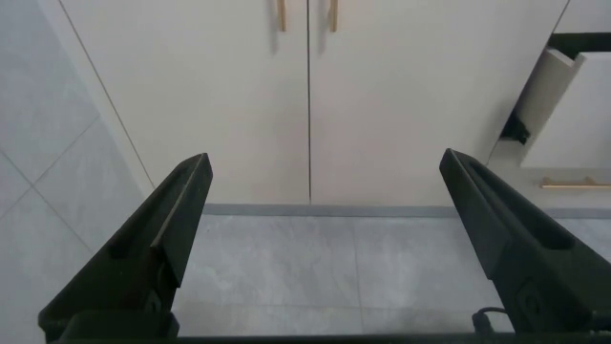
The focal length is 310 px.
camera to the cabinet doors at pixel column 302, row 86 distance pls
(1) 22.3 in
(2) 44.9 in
(1) 22.3 in
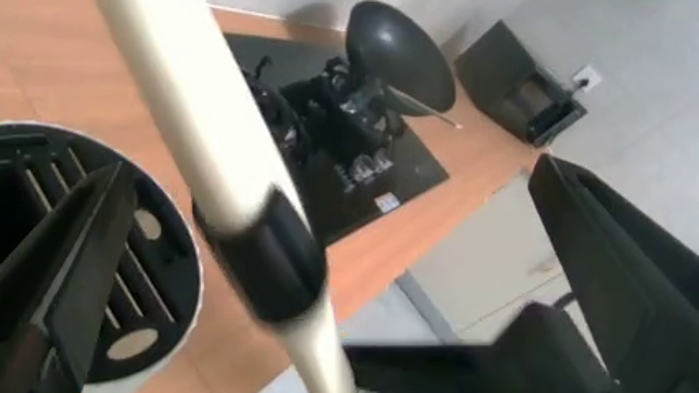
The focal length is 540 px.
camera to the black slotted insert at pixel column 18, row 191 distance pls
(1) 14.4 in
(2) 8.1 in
(2) 8.1 in
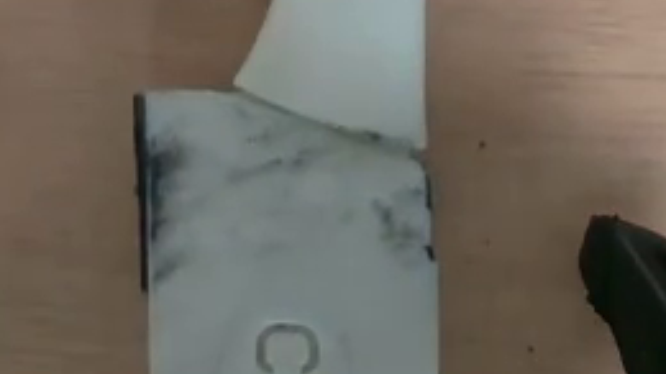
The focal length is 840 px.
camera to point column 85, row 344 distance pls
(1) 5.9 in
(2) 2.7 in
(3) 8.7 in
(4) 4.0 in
(1) 5.9 in
